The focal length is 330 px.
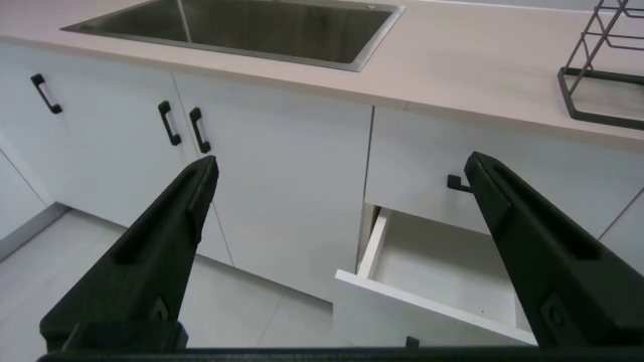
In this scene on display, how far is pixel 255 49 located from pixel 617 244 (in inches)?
35.73

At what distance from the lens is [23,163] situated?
1028 millimetres

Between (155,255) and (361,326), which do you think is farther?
(361,326)

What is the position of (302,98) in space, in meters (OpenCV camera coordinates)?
(-0.028, -0.138, 0.517)

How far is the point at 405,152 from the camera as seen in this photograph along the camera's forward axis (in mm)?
517

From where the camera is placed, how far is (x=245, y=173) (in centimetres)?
68.3

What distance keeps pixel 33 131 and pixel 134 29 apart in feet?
1.35

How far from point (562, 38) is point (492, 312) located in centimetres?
55.0

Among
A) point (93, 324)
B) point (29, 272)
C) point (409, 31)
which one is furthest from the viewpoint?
point (29, 272)

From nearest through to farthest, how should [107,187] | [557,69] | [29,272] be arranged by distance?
1. [557,69]
2. [107,187]
3. [29,272]

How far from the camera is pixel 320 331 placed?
92.1 cm

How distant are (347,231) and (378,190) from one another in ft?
0.46

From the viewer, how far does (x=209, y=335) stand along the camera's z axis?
0.92 meters

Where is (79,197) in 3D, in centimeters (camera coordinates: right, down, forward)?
(-77.4, 3.8, 105.2)

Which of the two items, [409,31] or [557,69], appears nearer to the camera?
[557,69]

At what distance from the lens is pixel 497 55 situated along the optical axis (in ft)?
1.87

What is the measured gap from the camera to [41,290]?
3.329ft

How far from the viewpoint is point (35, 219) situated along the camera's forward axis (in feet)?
3.70

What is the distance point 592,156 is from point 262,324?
2.795ft

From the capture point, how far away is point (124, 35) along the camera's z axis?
665mm

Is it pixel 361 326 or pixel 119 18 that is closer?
pixel 361 326

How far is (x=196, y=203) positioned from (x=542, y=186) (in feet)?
1.69

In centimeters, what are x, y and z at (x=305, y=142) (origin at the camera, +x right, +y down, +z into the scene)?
(-2.6, -7.6, 57.3)
